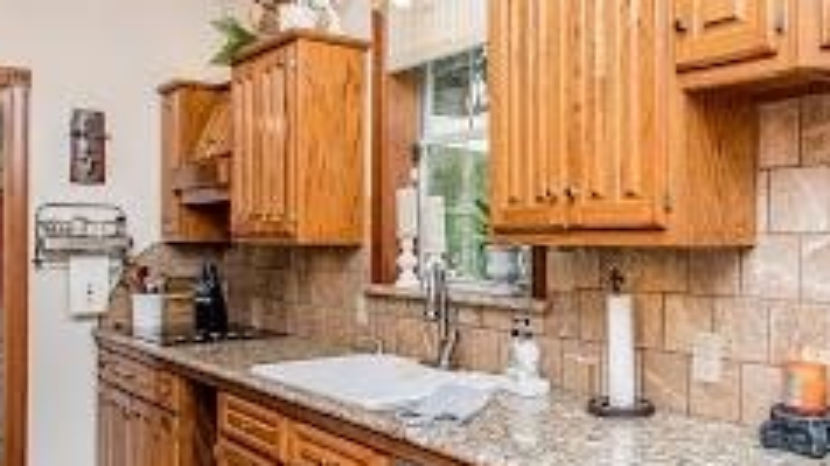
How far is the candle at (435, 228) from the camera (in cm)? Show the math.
Endpoints: (433, 194), (433, 255)
True size ~ 24.8 cm
Apparent size = 255 - 194 = 61 px
Focal length ~ 820 px
Distance = focal length * true size / apparent size = 820 * 24.8 / 61 = 333.4 cm
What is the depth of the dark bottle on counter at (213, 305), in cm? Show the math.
Endpoints: (209, 261), (212, 339)
True size ~ 39.5 cm
Apparent size = sqrt((212 - 209)**2 + (339 - 261)**2) = 78 px
Distance = focal length * true size / apparent size = 820 * 39.5 / 78 = 415.3 cm
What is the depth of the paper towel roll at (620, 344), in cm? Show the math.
Endpoints: (623, 292), (622, 408)
True size ~ 31.8 cm
Apparent size = sqrt((623 - 622)**2 + (408 - 292)**2) = 116 px
Distance = focal length * true size / apparent size = 820 * 31.8 / 116 = 224.8 cm
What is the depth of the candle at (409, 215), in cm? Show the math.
Endpoints: (408, 185), (407, 238)
True size ~ 22.0 cm
Apparent size = sqrt((408 - 407)**2 + (238 - 185)**2) = 53 px
Distance = focal length * true size / apparent size = 820 * 22.0 / 53 = 340.4 cm
